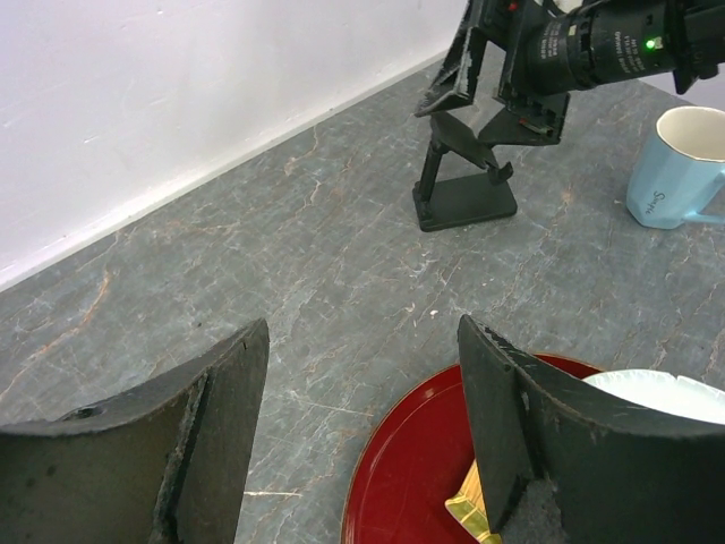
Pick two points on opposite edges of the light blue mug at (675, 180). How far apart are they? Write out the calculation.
Actual span ≈ 12.3 cm
Edges: (675, 108), (675, 227)
Span in pixels = 227 − 108 = 119 px
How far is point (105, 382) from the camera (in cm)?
44.5
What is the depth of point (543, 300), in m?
0.455
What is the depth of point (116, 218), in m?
0.576
